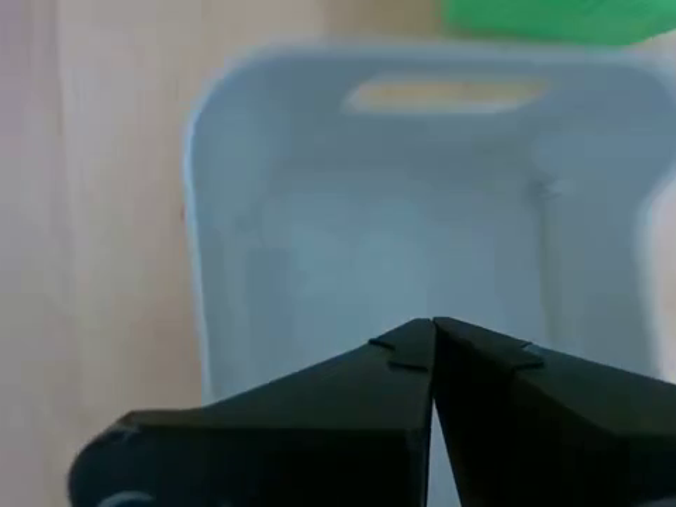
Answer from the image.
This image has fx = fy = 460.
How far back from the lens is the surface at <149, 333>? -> 18 centimeters
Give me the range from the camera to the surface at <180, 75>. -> 20 centimeters
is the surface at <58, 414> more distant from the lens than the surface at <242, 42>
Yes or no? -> no
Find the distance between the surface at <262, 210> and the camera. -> 19 centimeters
